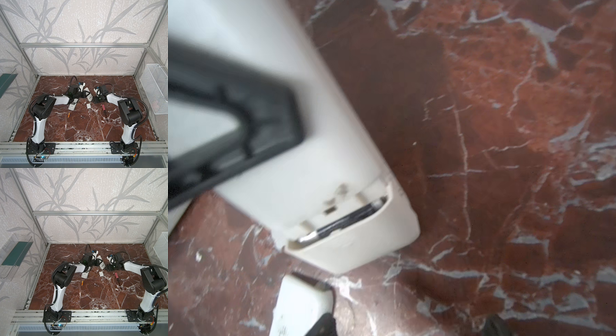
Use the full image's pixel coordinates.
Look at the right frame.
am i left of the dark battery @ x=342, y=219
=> nope
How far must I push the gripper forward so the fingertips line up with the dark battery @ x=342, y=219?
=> 1.8 centimeters.
